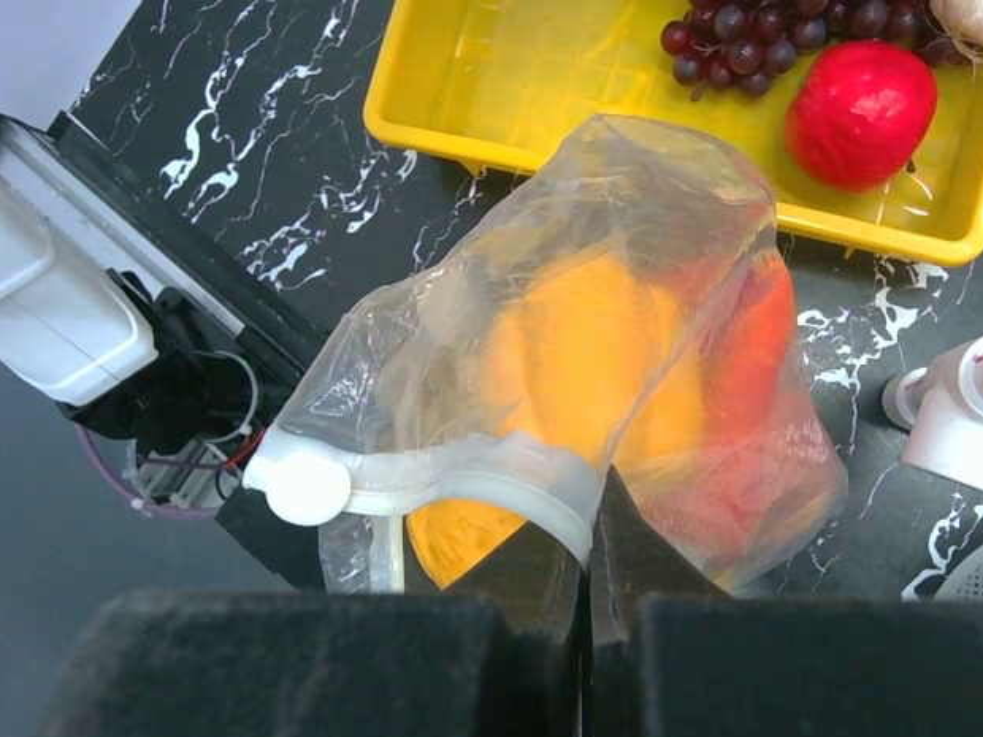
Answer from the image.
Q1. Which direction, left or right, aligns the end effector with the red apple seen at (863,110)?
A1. right

